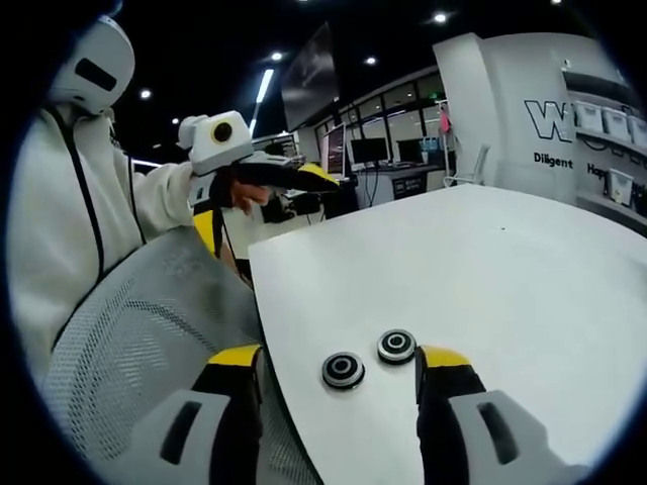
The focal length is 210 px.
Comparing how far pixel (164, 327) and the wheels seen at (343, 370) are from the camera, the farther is the wheels seen at (343, 370).
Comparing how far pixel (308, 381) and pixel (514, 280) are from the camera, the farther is pixel (514, 280).
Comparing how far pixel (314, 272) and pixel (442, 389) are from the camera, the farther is pixel (314, 272).
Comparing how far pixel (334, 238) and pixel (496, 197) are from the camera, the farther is pixel (496, 197).
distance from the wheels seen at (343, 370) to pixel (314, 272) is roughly 0.25 m
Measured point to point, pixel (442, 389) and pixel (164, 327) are 0.21 m apart.
